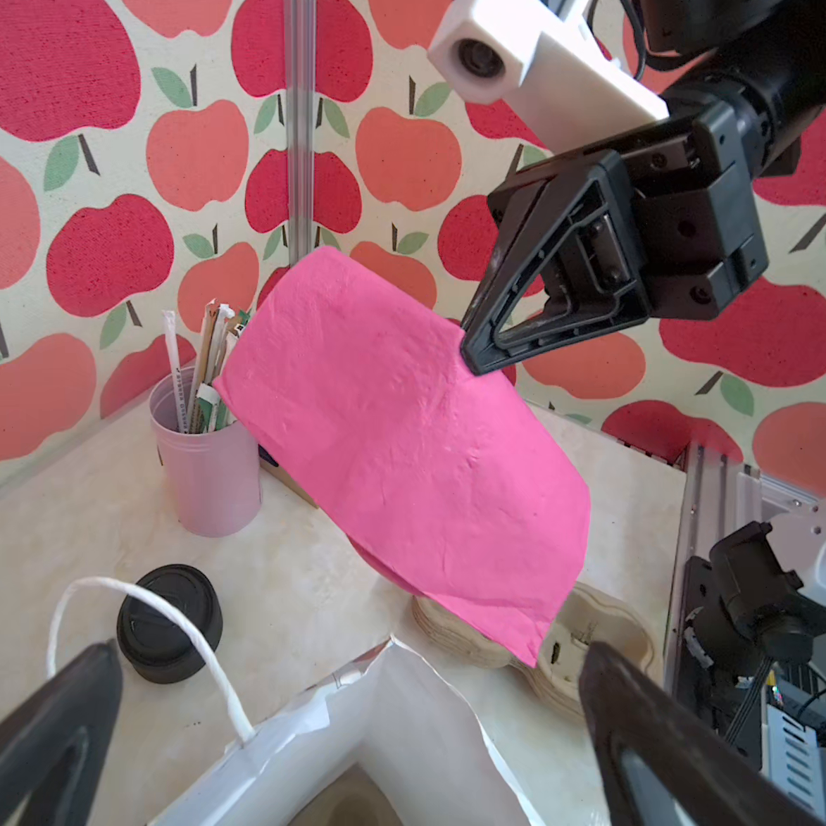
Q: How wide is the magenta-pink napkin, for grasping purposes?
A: 9.3cm
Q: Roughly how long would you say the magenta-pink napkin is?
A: 18.0cm
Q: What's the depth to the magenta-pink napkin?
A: 19.5cm
